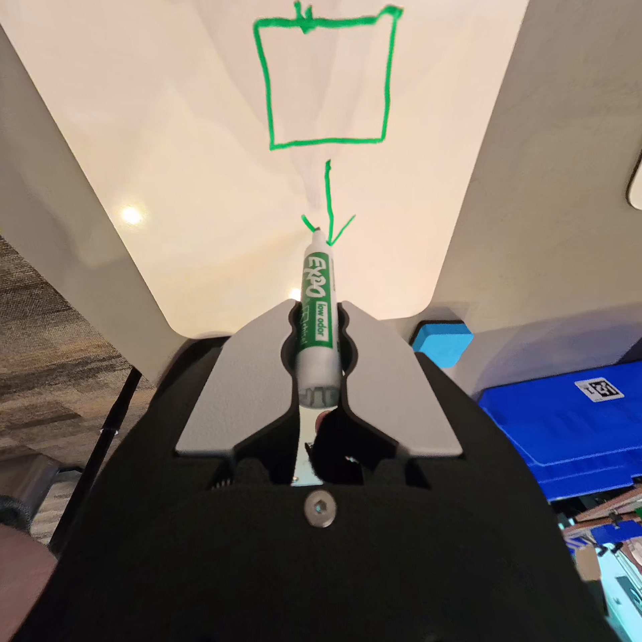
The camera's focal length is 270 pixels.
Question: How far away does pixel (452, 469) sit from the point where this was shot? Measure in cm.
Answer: 6.0

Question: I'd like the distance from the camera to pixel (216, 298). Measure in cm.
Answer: 21.3

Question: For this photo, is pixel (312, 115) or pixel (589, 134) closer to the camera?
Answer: pixel (312, 115)

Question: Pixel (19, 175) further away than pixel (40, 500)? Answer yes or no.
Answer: no

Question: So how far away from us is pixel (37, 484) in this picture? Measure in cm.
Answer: 168.7

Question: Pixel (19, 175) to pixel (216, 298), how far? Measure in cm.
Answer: 12.1

